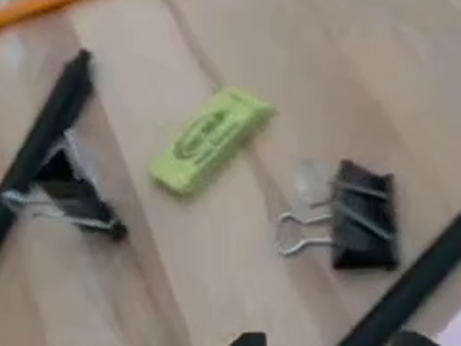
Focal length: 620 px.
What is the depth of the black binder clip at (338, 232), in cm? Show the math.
Real size ≈ 3.0 cm
Endpoints: (338, 173), (338, 268)
Apparent size = 268 - 173 = 95 px
Distance from the camera = focal length × real size / apparent size = 620 × 3.0 / 95 = 19.6 cm
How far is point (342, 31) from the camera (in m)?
0.246
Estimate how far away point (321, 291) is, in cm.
19.6
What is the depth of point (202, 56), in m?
0.256
